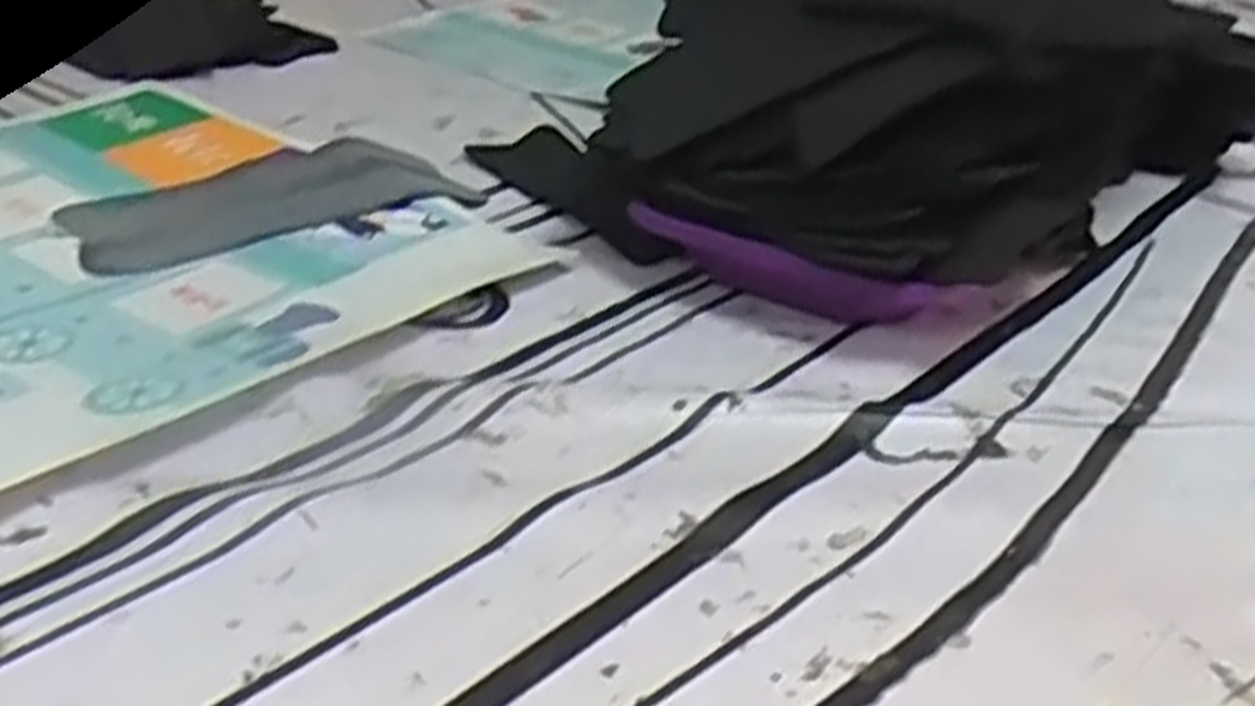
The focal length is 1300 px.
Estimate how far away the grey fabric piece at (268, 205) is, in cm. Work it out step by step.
Edge pixels: (78, 262), (466, 186)
Physical span: about 21.8 cm
Apparent span = sqrt((466 - 78)^2 + (262 - 186)^2) = 395 px
Depth = focal length * physical span / apparent span = 1300 * 21.8 / 395 = 71.7 cm
